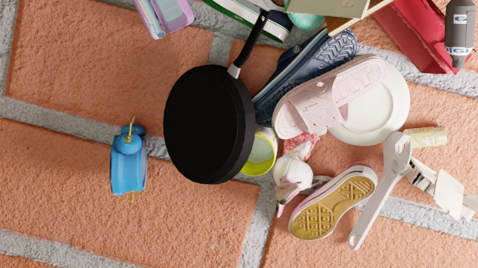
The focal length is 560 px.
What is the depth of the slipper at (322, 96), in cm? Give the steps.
Opposite edges: (272, 127), (385, 70)
Actual size across the line of sight ~ 22.9 cm
Size in pixels = sqrt((385 - 272)**2 + (127 - 70)**2) = 127 px
Depth = focal length * actual size / size in pixels = 560 * 22.9 / 127 = 101.0 cm
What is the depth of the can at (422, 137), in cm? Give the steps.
Opposite edges: (403, 132), (444, 128)
Actual size across the line of sight ~ 8.1 cm
Size in pixels = sqrt((444 - 403)**2 + (132 - 128)**2) = 41 px
Depth = focal length * actual size / size in pixels = 560 * 8.1 / 41 = 110.6 cm
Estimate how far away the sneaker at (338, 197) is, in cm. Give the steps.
Opposite edges: (295, 236), (368, 166)
Actual size across the line of sight ~ 19.9 cm
Size in pixels = sqrt((368 - 295)**2 + (236 - 166)**2) = 101 px
Depth = focal length * actual size / size in pixels = 560 * 19.9 / 101 = 110.3 cm
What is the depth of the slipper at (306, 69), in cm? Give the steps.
Opposite edges: (255, 116), (353, 32)
Actual size across the line of sight ~ 24.4 cm
Size in pixels = sqrt((353 - 255)**2 + (116 - 32)**2) = 129 px
Depth = focal length * actual size / size in pixels = 560 * 24.4 / 129 = 105.9 cm
